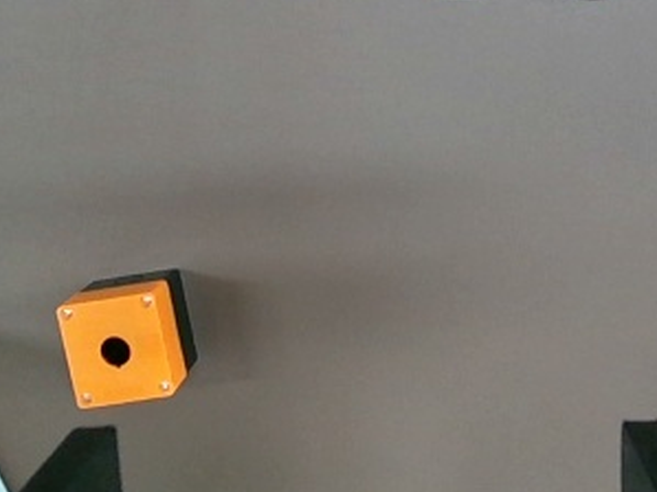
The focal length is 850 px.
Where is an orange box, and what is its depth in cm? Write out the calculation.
Position in the image: (126, 332)
Edges: (116, 280), (140, 400)
Apparent size = sqrt((140 - 116)^2 + (400 - 280)^2) = 122 px
Real size ≈ 8.8 cm
Distance = focal length * real size / apparent size = 850 * 8.8 / 122 = 61.3 cm
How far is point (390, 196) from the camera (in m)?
0.654
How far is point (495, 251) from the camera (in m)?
0.659
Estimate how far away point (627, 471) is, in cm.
15.0
